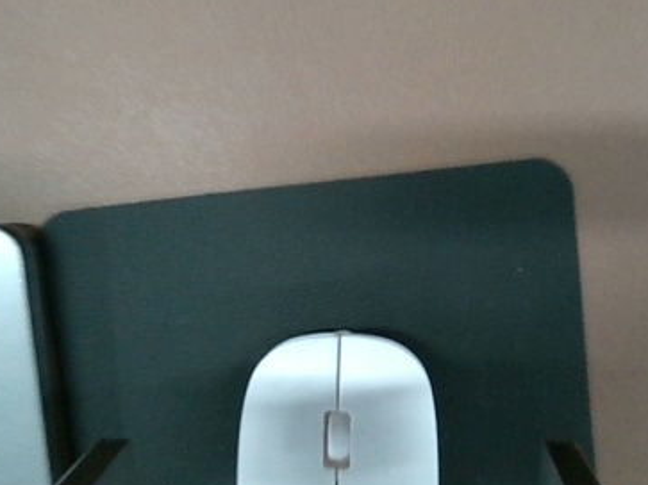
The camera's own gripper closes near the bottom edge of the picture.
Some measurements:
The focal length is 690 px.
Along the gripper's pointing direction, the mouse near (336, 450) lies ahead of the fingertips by 1.2 in.
